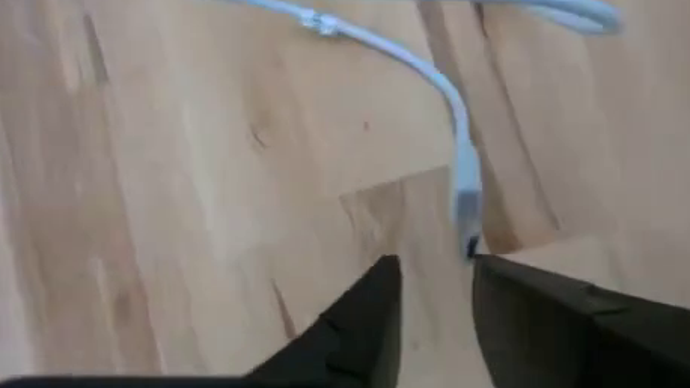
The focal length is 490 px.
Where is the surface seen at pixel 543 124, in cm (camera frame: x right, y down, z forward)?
(6.0, -2.1, 14.2)

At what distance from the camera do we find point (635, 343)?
0.051 meters

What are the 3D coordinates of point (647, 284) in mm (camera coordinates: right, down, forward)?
(86, 26, 131)

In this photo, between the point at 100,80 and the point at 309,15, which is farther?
the point at 100,80

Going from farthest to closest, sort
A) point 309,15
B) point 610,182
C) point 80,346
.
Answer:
point 80,346, point 309,15, point 610,182

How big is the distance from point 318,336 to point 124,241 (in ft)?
0.445

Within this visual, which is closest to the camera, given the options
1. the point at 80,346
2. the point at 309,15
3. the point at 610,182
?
the point at 610,182

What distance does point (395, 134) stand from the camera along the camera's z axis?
0.155 m

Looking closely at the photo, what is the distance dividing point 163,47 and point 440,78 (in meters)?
0.101

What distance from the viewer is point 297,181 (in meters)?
0.164

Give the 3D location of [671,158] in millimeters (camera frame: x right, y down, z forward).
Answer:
(93, -10, 131)

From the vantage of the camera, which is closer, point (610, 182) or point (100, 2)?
point (610, 182)

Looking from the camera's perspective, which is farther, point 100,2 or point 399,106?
point 100,2

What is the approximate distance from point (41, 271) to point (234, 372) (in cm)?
8.6

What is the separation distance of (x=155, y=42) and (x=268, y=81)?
4.8cm

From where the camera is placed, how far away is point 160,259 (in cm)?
17.7

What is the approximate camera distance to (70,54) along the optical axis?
0.633 ft

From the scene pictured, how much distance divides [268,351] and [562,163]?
11.1 cm

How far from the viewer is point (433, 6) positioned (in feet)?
0.502

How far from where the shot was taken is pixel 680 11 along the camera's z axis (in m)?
0.132

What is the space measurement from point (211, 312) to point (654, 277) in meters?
0.140

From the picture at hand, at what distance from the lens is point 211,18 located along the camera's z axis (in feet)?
0.577

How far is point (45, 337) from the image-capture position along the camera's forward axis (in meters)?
0.190
